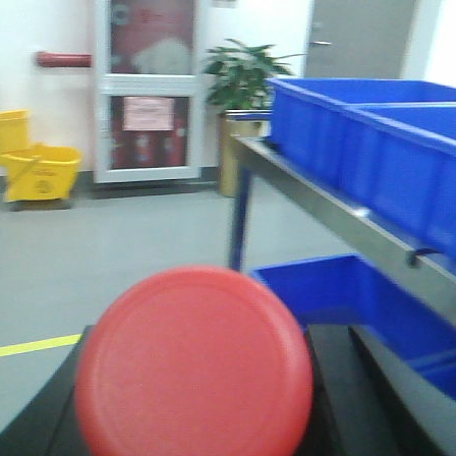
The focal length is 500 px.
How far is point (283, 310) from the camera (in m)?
0.09
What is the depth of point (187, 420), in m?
0.08
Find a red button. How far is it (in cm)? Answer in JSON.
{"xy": [193, 391], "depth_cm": 8.0}
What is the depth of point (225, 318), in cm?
8.6
